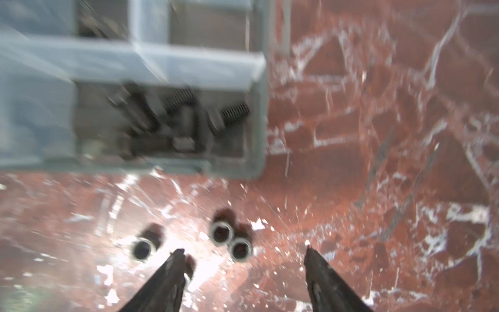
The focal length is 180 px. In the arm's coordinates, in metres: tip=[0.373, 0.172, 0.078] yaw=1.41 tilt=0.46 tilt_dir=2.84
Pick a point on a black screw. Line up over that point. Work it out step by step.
Black screw: pixel (231, 115)
Where the gripper would land: (235, 214)
Gap right in the image ≈ -0.005 m
Gap up in the image ≈ 0.081 m
Image right, in the arm's axes = (cos(yaw), sin(yaw)) = (cos(1.41), sin(1.41)) = (0.160, 0.987)
Image up, in the arm's axes = (-sin(yaw), cos(yaw)) = (-0.987, 0.160)
Move = gap right × image right + gap up × image up = -0.005 × (0.160, 0.987) + 0.081 × (-0.987, 0.160) = (-0.081, 0.008) m
Goal = tip + move = (0.373, 0.172) + (-0.081, 0.008) = (0.292, 0.180) m
Distance to move = √((-0.081)² + 0.008²) = 0.081 m
Lined up before the move (within 0.02 m)? 0.081 ≥ 0.02, so no
